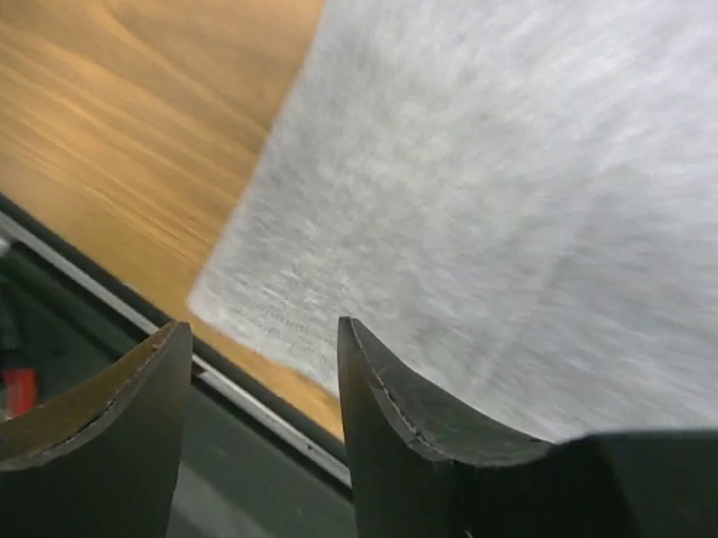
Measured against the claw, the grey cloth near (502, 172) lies right.
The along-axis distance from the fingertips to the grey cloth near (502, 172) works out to 2.4 inches.
